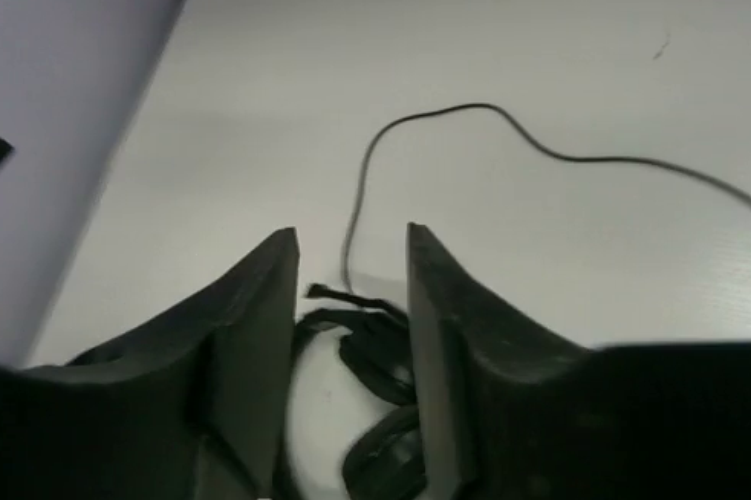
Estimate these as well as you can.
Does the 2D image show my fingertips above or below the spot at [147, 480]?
above
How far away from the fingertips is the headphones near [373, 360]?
294 mm
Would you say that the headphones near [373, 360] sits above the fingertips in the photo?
no
